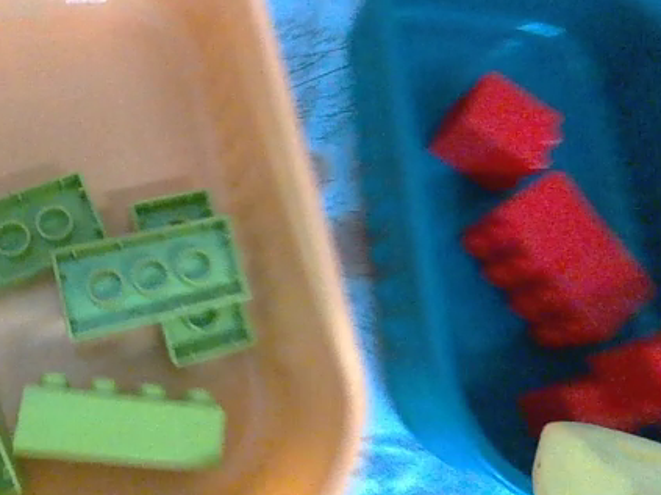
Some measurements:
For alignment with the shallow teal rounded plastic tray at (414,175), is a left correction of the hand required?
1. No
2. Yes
1
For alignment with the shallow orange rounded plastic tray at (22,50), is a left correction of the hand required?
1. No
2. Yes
2
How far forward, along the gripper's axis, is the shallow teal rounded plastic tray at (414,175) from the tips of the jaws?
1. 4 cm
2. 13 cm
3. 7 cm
2
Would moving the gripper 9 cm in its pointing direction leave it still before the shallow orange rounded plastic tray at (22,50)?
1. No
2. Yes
2
